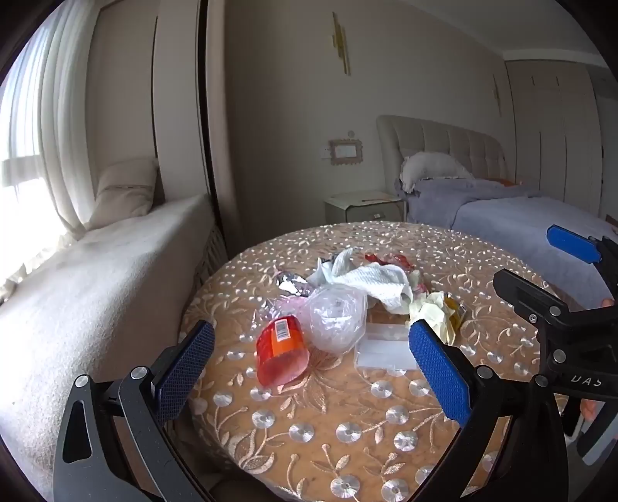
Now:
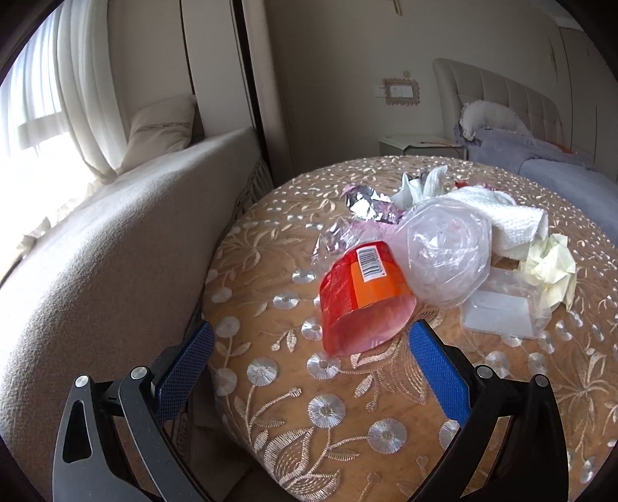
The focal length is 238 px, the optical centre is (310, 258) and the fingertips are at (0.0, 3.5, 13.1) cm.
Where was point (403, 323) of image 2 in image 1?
[305, 366]
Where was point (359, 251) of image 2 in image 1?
[276, 322]
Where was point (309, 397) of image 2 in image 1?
[252, 411]
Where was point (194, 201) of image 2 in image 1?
[166, 279]
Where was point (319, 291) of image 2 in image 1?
[255, 347]
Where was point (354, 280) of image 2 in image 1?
[272, 340]
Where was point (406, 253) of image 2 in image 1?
[309, 321]
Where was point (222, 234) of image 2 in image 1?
[186, 304]
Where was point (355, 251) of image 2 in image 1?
[274, 322]
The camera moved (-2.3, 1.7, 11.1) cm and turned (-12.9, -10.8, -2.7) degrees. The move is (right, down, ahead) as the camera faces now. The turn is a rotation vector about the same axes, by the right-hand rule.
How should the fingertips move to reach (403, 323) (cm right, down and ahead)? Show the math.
Match in image 1: (305, 366)
Lens distortion: too large to triangulate
Estimated depth: about 14.8 cm
Right of the camera: about 6.3 cm
Down from the camera: about 4.4 cm
Offset = (right, down, depth) - fingertips = (6.3, 4.4, 14.8) - (0.0, 3.5, 13.1) = (6.3, 0.9, 1.7) cm
Would the fingertips close on that exact spot? no
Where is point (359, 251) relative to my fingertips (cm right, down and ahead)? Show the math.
Match in image 1: (276, 322)
Lens distortion: small
With the camera's turn undone = (276, 322) rotated by (12.9, 10.8, 2.7) degrees = (320, 266)
Disparity in x = 320 - 359 = -39 px
Pixels from centre = 320 - 310 = 10 px
Depth = (focal length * move right - pixels from centre * move ahead) / disparity = (238 * (-2.3) - 10 * 11.1) / (-39) = (-547.4 - 111) / (-39) = -658.4 / (-39) = 16.9 cm
Right of the camera = (x - centre x) * depth / focal length = (359 - 310) * 16.9 / 238 = 3.5 cm
Down from the camera = (y - centre y) * depth / focal length = (251 - 258) * 16.9 / 238 = -0.5 cm
Offset = (right, down, depth) - fingertips = (3.5, -0.5, 16.9) - (0.0, 3.5, 13.1) = (3.5, -4.0, 3.8) cm
Would the fingertips close on that exact spot? no
